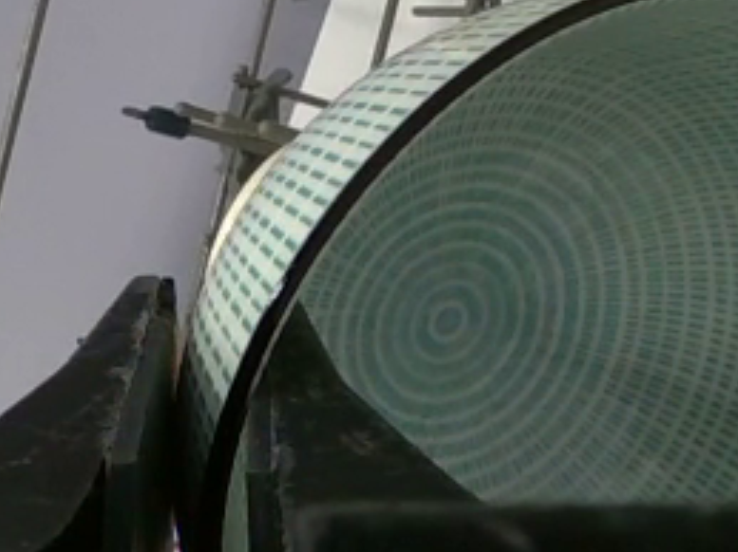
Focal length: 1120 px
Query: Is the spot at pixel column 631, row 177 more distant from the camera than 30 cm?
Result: No.
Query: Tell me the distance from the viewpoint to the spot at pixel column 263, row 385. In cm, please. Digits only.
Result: 10.7
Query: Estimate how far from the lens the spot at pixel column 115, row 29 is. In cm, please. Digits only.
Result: 48.3
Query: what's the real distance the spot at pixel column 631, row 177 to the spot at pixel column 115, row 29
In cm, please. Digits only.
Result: 36.8
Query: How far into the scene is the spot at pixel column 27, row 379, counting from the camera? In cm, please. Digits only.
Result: 53.3
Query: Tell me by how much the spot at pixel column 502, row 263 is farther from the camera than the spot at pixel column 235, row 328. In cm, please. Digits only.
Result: 5.7
